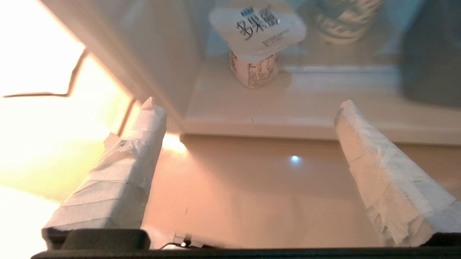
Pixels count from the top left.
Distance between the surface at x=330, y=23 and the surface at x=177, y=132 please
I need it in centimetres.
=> 20.2
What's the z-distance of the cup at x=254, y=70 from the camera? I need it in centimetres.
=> 22.2
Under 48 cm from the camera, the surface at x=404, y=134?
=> yep
